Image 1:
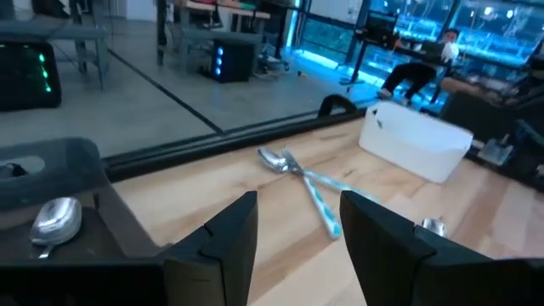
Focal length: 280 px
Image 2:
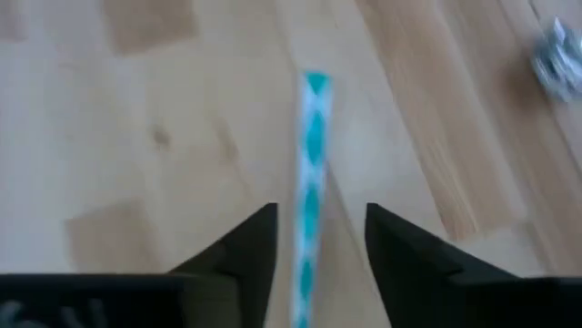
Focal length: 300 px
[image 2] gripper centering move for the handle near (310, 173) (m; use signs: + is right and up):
[-0.004, 0.000]
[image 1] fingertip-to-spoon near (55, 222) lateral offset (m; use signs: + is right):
-0.216
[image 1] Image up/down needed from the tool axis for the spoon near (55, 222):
down
